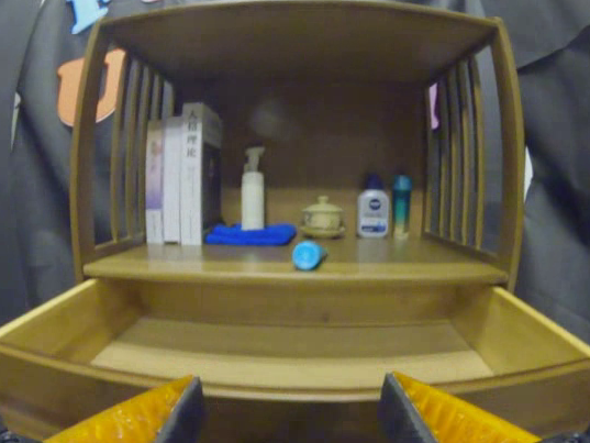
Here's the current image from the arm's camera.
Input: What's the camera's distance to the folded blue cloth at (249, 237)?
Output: 58.9 centimeters.
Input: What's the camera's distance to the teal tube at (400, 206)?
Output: 71.0 centimeters.
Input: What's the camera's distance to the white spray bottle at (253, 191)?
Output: 68.6 centimeters.
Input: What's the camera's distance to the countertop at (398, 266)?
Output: 43.0 centimeters.
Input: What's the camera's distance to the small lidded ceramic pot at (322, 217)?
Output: 65.5 centimeters.
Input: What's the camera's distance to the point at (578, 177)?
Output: 70.6 centimeters.
